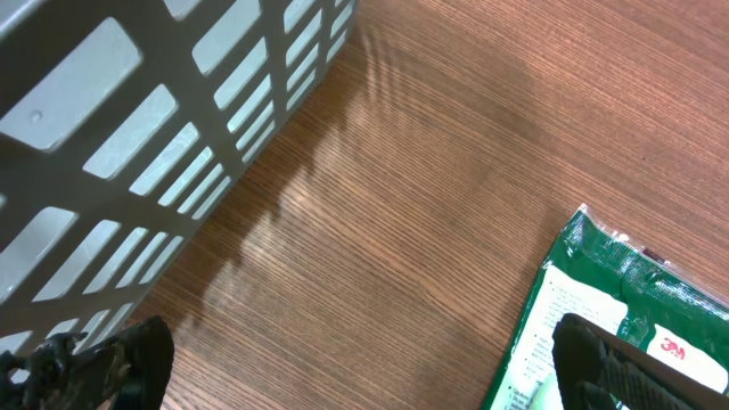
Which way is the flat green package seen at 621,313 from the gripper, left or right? Right
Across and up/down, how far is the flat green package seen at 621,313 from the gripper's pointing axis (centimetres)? 15.6 centimetres to the right, 8.5 centimetres down
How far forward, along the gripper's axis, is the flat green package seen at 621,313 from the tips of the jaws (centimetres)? 10.2 centimetres
